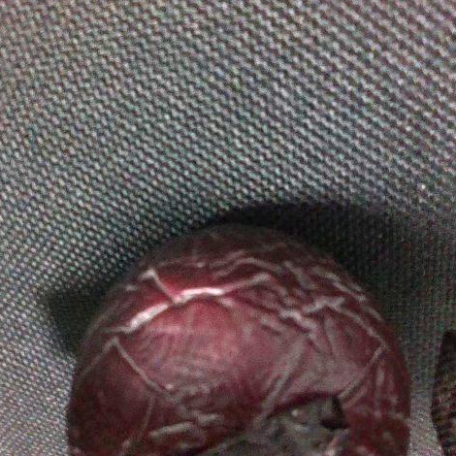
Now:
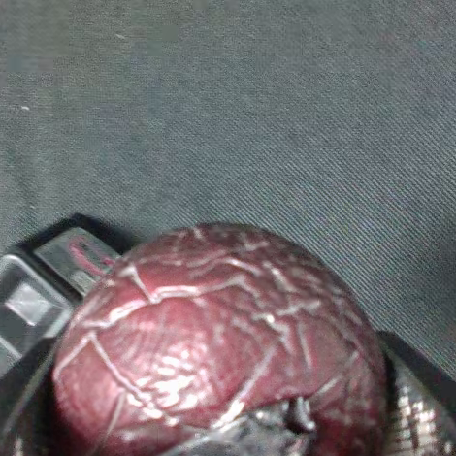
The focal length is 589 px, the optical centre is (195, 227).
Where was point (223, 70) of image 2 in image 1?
out of view
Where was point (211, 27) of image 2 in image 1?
out of view
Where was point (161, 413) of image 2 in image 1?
moved
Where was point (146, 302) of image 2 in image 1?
moved
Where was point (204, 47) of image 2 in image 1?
out of view
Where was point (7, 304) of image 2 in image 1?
out of view
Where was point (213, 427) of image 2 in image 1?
moved
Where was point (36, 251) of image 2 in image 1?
out of view
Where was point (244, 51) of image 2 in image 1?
out of view
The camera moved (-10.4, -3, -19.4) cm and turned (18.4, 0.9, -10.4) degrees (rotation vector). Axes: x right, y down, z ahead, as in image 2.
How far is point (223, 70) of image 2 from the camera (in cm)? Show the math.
Same point in image 1: out of view, so can't triangulate
Depth by eye ≈ 28.9 cm
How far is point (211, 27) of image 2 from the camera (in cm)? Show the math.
Same point in image 1: out of view, so can't triangulate
Depth by eye ≈ 28.5 cm
